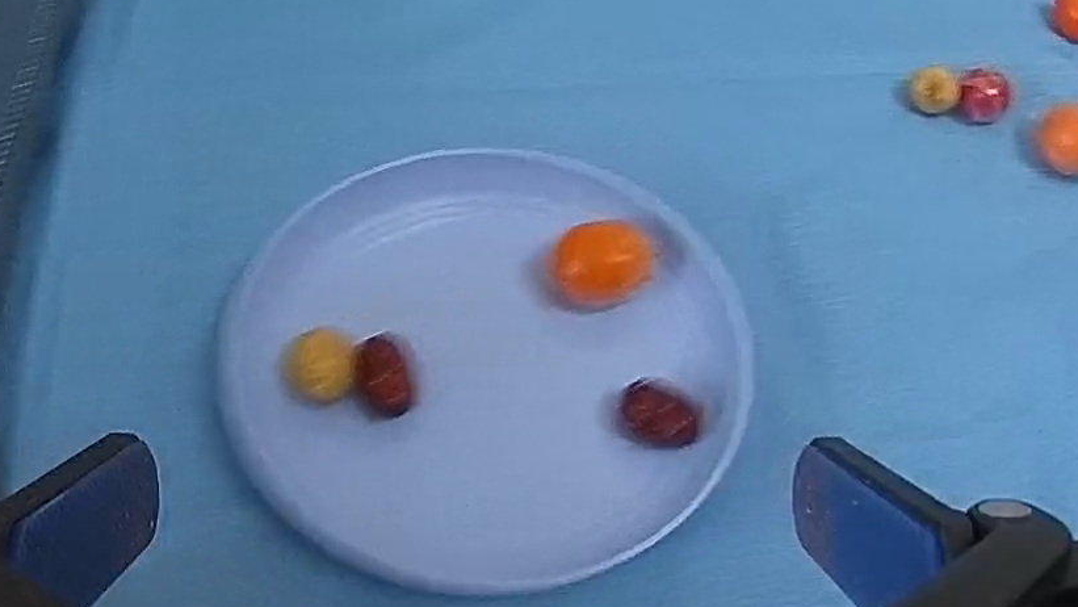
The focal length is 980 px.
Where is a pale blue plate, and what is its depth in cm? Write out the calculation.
Position in the image: (511, 484)
Opposite edges: (219, 373), (751, 373)
Span in the image = 751 − 219 = 532 px
Real span ≈ 20.0 cm
Distance = focal length × real span / span in the image = 980 × 20.0 / 532 = 36.8 cm
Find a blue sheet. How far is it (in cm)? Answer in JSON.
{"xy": [993, 325], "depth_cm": 39.6}
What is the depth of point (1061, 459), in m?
0.35
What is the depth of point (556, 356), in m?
0.38
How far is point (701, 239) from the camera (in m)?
0.43
